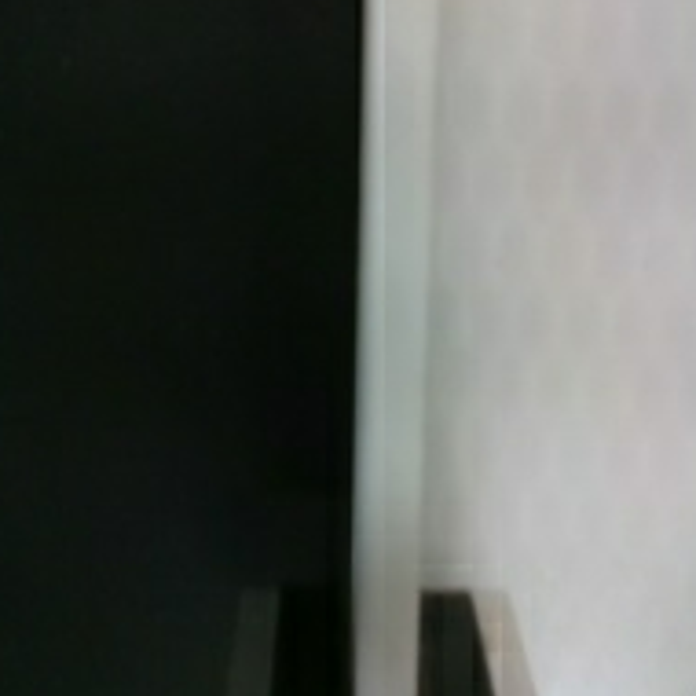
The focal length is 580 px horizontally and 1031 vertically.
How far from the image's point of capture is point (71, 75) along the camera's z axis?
0.097m

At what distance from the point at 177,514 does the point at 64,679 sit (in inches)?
1.18

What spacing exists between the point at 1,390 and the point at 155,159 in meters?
0.038

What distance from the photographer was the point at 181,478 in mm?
106

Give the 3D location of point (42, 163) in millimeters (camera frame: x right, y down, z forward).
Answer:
(-53, -18, 99)

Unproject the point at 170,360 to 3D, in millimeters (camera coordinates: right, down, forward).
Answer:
(-32, 1, 103)

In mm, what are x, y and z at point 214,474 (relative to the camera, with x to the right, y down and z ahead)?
(-25, 13, 107)

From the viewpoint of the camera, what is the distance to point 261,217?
101 mm

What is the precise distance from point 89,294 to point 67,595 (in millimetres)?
33

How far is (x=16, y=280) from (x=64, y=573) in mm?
32

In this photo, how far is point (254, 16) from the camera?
9.6 centimetres

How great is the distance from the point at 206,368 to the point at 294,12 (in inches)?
1.51

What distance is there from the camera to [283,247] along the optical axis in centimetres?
10.2

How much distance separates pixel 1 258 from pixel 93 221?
1.7 centimetres

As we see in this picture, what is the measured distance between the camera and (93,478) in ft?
0.348

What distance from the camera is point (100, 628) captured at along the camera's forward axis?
0.110 m

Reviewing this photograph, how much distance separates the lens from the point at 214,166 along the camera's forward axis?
9.9cm

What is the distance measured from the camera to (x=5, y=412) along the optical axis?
10.4 cm
